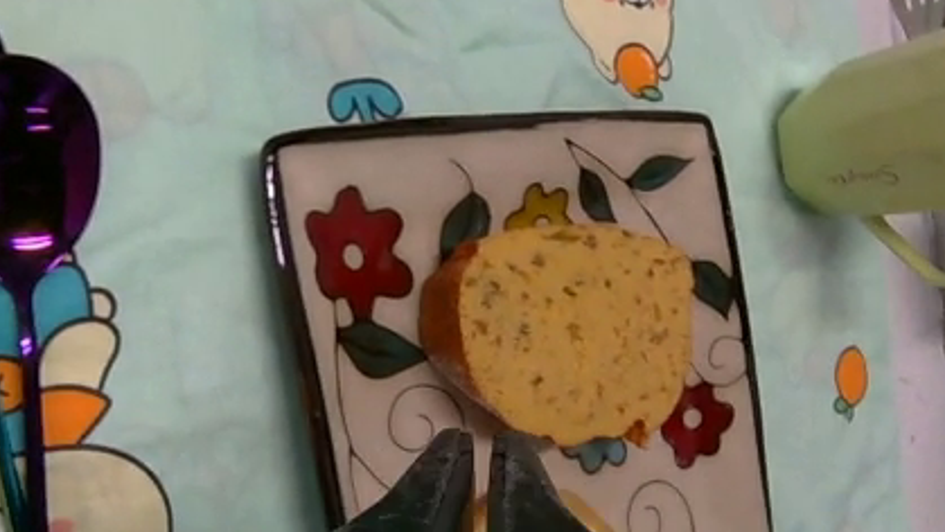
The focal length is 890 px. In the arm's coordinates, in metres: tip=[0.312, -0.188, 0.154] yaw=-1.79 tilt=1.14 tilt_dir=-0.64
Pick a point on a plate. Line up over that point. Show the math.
Plate: pixel (319, 176)
Spot straight below the gripper: (180, 443)
Error right in the image ≈ 0.032 m
Error up in the image ≈ 0.079 m
Image right, in the arm's axes = (cos(yaw), sin(yaw)) = (cos(-1.79), sin(-1.79)) = (-0.217, -0.976)
Image up, in the arm's axes = (-sin(yaw), cos(yaw)) = (0.976, -0.217)
Move = error right · image right + error up · image up = 0.032 · (-0.217, -0.976) + 0.079 · (0.976, -0.217) = (0.070, -0.048) m
New position = tip + move = (0.312, -0.188) + (0.070, -0.048) = (0.382, -0.236) m
Length of the move = √(0.070² + (-0.048)²) = 0.085 m
Lined up before moving (within 0.02 m)? 0.085 ≥ 0.02, so no
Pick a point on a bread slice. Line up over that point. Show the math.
Bread slice: pixel (567, 330)
Spot straight below the gripper: (180, 443)
Error right in the image ≈ 0.117 m
Error up in the image ≈ 0.038 m
Image right, in the arm's axes = (cos(yaw), sin(yaw)) = (cos(-1.79), sin(-1.79)) = (-0.217, -0.976)
Image up, in the arm's axes = (-sin(yaw), cos(yaw)) = (0.976, -0.217)
Move = error right · image right + error up · image up = 0.117 · (-0.217, -0.976) + 0.038 · (0.976, -0.217) = (0.012, -0.122) m
New position = tip + move = (0.312, -0.188) + (0.012, -0.122) = (0.324, -0.310) m
Length of the move = √(0.012² + (-0.122)²) = 0.123 m
Lined up before moving (within 0.02 m)? 0.123 ≥ 0.02, so no
